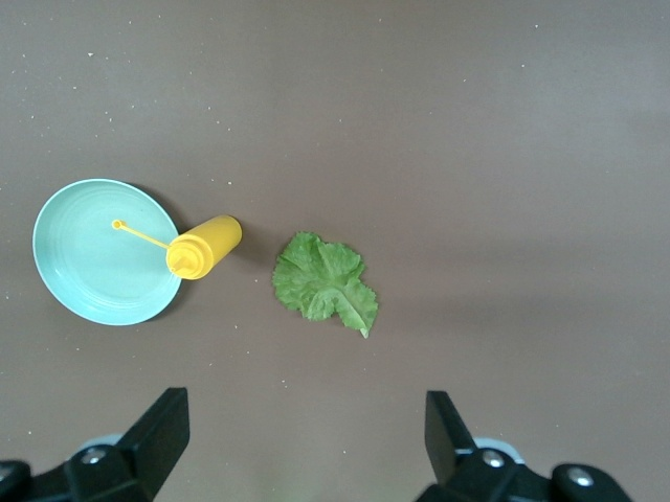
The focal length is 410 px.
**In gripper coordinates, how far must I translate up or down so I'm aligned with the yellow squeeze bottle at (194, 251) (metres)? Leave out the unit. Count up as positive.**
0.034

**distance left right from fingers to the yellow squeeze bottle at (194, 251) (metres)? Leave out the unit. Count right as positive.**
-0.128

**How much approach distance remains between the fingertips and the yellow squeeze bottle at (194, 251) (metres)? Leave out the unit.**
0.240

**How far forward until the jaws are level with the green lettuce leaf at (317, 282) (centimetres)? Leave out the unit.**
38.6

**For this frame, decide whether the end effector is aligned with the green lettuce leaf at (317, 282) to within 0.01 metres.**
no

